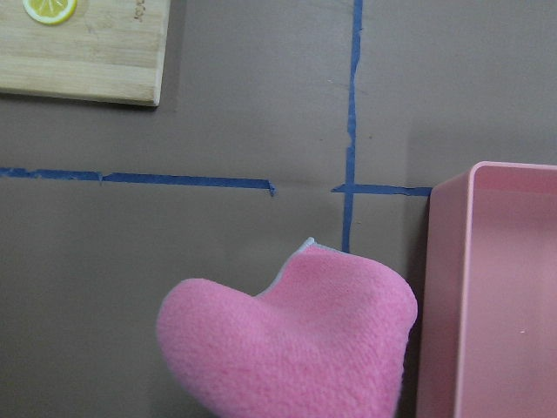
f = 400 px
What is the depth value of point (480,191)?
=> 0.444 metres
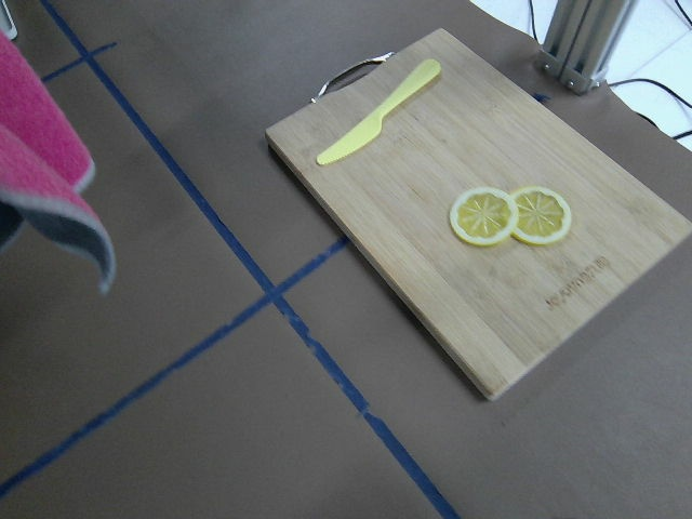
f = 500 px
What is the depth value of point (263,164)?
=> 0.532 metres
